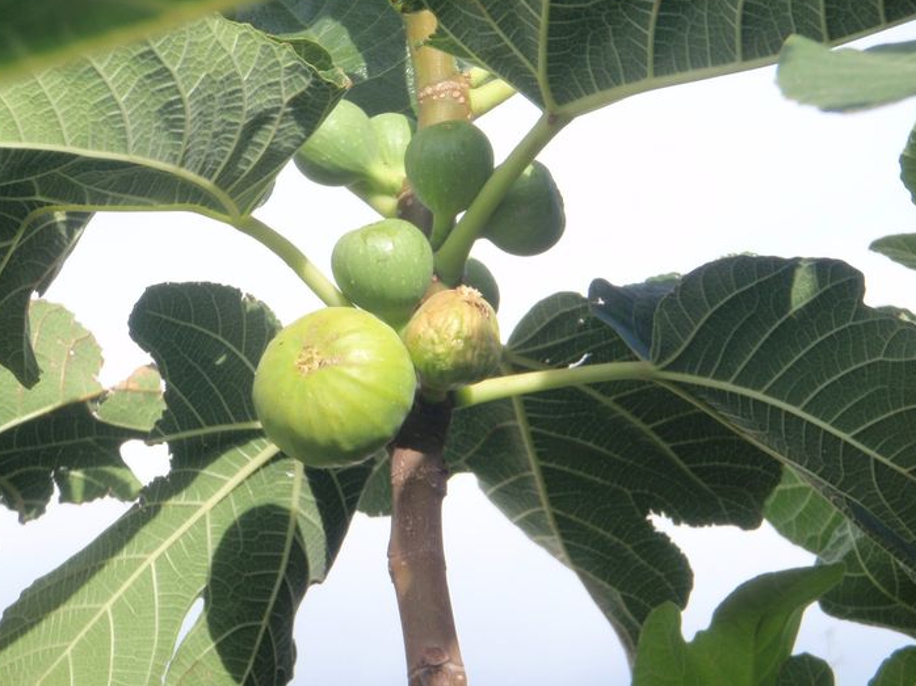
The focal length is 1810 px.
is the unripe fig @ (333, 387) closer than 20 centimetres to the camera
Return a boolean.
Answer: False
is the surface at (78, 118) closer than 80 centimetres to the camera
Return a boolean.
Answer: True
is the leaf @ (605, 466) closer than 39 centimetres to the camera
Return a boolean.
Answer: False
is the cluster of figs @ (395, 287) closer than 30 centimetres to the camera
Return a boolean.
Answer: False
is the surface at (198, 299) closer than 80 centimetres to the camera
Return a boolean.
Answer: True
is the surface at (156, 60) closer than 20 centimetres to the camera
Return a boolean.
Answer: False
